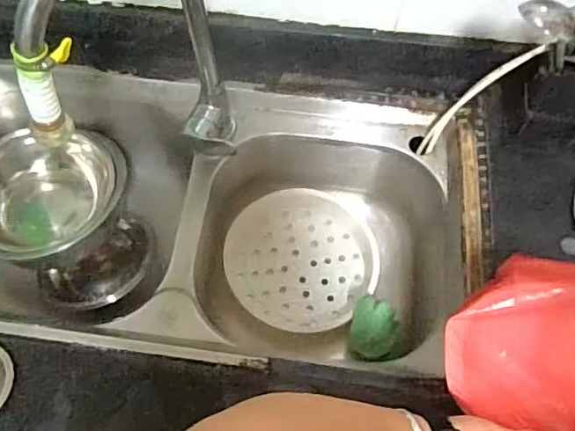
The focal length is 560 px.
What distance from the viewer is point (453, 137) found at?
0.757 metres

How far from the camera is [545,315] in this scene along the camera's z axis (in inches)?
20.26

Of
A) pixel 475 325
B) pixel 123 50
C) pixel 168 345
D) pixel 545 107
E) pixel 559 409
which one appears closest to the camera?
pixel 559 409

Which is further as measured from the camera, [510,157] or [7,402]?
[510,157]

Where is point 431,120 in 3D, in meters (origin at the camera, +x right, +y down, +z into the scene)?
(0.195, -0.128, 0.771)

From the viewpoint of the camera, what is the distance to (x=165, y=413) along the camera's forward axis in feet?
1.923

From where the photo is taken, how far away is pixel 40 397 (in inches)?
22.97

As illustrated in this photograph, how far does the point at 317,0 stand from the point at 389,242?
350 mm

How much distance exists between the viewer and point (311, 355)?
2.609 feet

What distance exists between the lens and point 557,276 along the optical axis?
0.546m

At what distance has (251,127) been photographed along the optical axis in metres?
0.787

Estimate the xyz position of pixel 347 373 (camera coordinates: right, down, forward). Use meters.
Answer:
(0.065, 0.173, 0.618)

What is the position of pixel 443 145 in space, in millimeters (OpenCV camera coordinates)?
(210, -94, 767)

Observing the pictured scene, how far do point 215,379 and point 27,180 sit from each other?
467 millimetres

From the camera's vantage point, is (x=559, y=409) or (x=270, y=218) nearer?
(x=559, y=409)

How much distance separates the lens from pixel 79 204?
2.815ft

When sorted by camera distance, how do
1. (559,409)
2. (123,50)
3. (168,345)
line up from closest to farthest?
(559,409) < (168,345) < (123,50)

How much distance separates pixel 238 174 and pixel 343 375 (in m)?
0.310

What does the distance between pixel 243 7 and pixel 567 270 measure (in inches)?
20.17

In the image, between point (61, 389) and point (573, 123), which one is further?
point (573, 123)

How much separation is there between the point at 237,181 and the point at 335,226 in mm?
183

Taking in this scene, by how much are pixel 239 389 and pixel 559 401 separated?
12.02 inches

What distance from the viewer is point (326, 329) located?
0.802 metres
